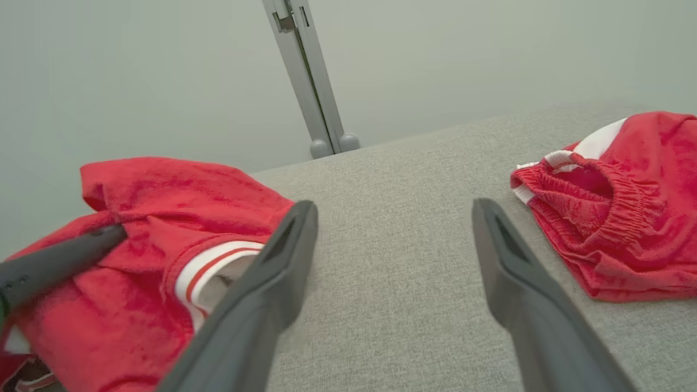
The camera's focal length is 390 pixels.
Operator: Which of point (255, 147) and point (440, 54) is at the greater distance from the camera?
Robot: Point (255, 147), it's more distant.
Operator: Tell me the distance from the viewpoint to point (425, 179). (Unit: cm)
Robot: About 38.5cm.
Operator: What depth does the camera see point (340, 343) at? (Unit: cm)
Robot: Approximately 25.9cm.
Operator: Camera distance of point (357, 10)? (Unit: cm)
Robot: It's roughly 69.9cm from the lens.
